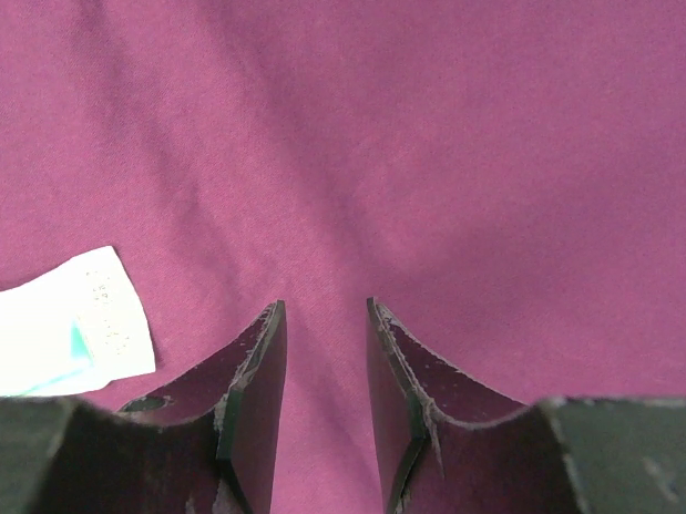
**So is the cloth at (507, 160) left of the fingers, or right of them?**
right

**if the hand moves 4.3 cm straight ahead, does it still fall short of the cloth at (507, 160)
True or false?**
true

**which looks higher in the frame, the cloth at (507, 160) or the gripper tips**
the cloth at (507, 160)

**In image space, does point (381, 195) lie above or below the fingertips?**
above

